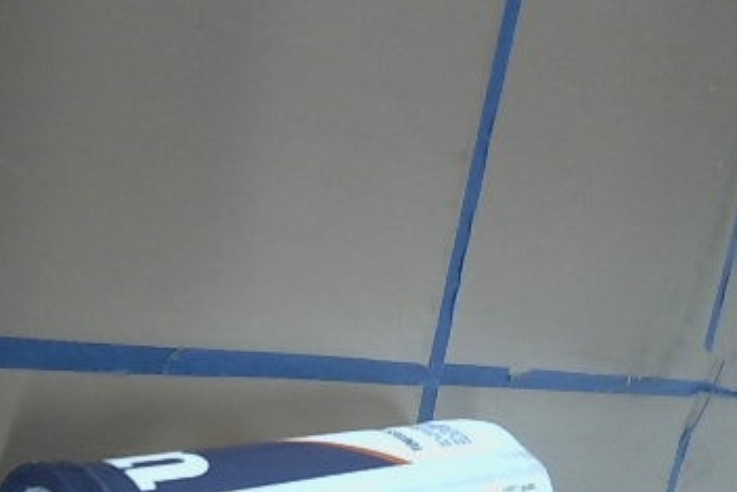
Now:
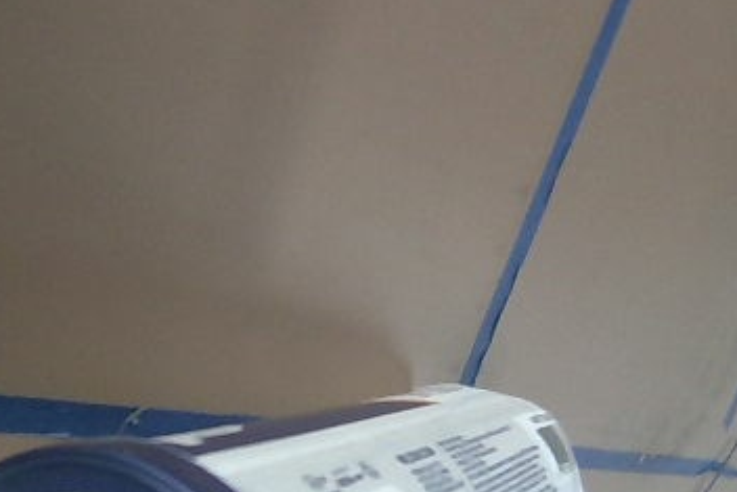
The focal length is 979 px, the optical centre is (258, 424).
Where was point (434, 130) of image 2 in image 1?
[376, 113]
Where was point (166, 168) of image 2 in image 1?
[170, 162]
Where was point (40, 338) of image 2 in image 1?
[96, 296]
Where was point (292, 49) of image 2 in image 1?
[250, 64]
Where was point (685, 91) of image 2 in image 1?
[591, 58]
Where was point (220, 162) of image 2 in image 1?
[210, 153]
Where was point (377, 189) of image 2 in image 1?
[338, 163]
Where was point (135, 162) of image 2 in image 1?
[146, 159]
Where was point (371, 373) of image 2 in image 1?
[361, 313]
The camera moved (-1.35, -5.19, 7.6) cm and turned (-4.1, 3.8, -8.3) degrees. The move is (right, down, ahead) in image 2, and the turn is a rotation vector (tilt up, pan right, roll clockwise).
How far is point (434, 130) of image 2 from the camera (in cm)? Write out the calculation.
Match in image 1: (376, 113)
Lens distortion: small
Corrected for the turn = (376, 113) rotated by (4.1, -3.8, 8.3) degrees = (362, 53)
Parallax in y = 53 - 130 = -77 px
Pixels from centre = 53 - 424 = -371 px
Depth = (focal length * move down - pixels from centre * move ahead) / parallax = (979 * (-5.19) - (-371) * 7.6) / (-77) = (-5081.01 - (-2819.6)) / (-77) = -2261.41 / (-77) = 29.4 cm
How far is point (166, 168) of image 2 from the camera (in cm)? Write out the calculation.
Match in image 1: (170, 162)
Lens distortion: small
Corrected for the turn = (170, 162) rotated by (4.1, -3.8, 8.3) degrees = (147, 68)
Parallax in y = 68 - 168 = -100 px
Pixels from centre = 68 - 424 = -356 px
Depth = (focal length * move down - pixels from centre * move ahead) / parallax = (979 * (-5.19) - (-356) * 7.6) / (-100) = (-5081.01 - (-2705.6)) / (-100) = -2375.41 / (-100) = 23.8 cm
